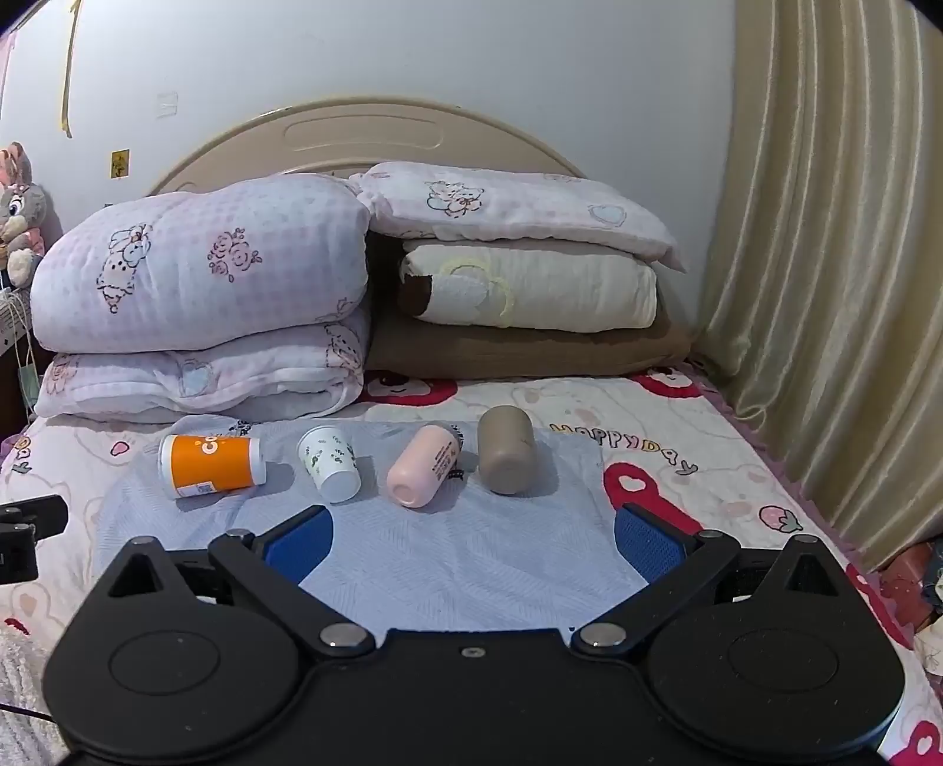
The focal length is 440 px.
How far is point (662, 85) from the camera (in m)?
0.960
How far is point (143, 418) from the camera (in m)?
0.607
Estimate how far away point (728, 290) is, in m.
1.135
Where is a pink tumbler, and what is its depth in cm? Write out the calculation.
Position in the image: (430, 456)
Edges: (402, 452), (444, 479)
Size in pixels = sqrt((444 - 402)**2 + (479 - 452)**2) = 50 px
True size ~ 6.1 cm
Depth = focal length * true size / size in pixels = 440 * 6.1 / 50 = 53.7 cm
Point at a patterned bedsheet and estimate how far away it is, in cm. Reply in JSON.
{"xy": [676, 458], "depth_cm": 68.3}
